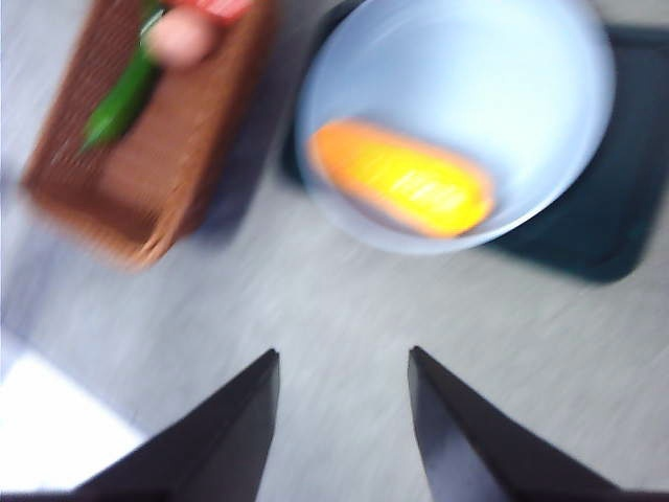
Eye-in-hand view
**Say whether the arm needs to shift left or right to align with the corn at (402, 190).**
Right

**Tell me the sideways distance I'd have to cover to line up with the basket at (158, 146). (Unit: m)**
Left: 0.176 metres

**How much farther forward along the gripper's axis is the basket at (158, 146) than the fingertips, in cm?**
35.3 centimetres

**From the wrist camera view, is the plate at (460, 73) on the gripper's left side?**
No

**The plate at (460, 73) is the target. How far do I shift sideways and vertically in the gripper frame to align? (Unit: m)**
Right: 0.083 metres, then up: 0.067 metres

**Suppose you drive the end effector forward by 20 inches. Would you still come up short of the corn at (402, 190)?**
No

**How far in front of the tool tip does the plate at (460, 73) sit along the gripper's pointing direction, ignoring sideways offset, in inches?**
10.0 inches

